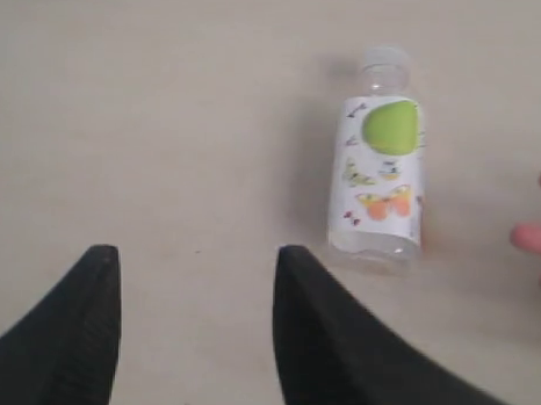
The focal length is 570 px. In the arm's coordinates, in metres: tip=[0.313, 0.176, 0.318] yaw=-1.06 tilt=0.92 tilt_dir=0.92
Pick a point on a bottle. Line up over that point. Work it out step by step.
Bottle: pixel (382, 164)
Where the gripper would land: (414, 379)
Error right in the image ≈ 0.007 m, ignoring height (the point only appears left of the landing spot because of the viewpoint)
Error up in the image ≈ 0.138 m
Image right, in the arm's axes = (cos(yaw), sin(yaw)) = (cos(-1.06), sin(-1.06)) = (0.489, -0.872)
Image up, in the arm's axes = (-sin(yaw), cos(yaw)) = (0.872, 0.489)
Move = error right × image right + error up × image up = 0.007 × (0.489, -0.872) + 0.138 × (0.872, 0.489) = (0.124, 0.061) m
Goal = tip + move = (0.313, 0.176) + (0.124, 0.061) = (0.437, 0.237) m
Distance to move = √(0.124² + 0.061²) = 0.138 m
Lined up before the move (within 0.02 m)? 0.138 ≥ 0.02, so no
